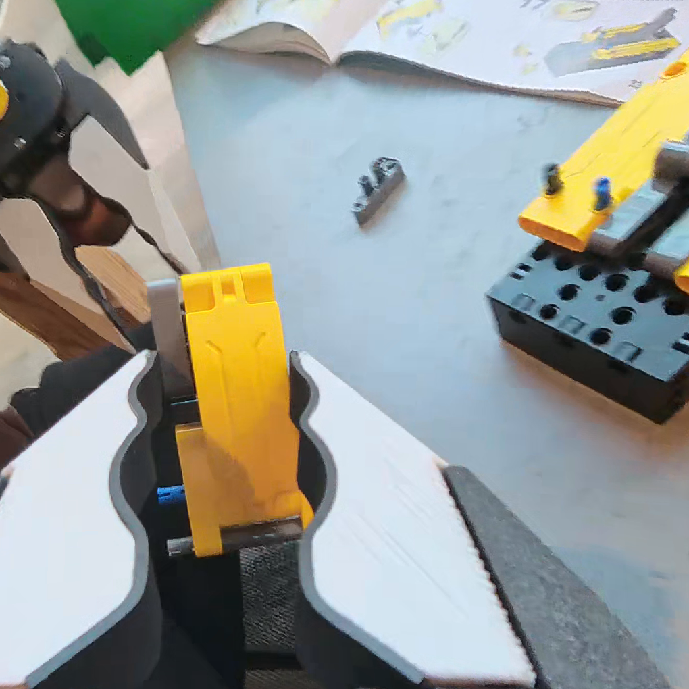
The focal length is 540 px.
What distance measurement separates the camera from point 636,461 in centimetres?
17.1

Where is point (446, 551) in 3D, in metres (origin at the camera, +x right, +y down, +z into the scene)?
(0.014, 0.031, 0.081)

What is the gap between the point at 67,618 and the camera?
0.06 m

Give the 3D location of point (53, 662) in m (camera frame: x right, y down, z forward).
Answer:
(-0.034, 0.037, 0.053)

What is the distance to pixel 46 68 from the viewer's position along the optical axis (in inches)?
10.19

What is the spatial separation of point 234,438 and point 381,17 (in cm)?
28.7

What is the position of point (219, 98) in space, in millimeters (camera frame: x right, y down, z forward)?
(-95, -171, 401)

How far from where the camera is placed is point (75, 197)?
287 millimetres

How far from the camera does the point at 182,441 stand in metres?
0.13

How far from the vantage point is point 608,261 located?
183 mm

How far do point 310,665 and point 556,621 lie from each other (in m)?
0.03

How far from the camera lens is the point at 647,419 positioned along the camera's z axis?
177 millimetres

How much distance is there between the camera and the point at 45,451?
0.286ft

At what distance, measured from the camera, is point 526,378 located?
0.648 ft
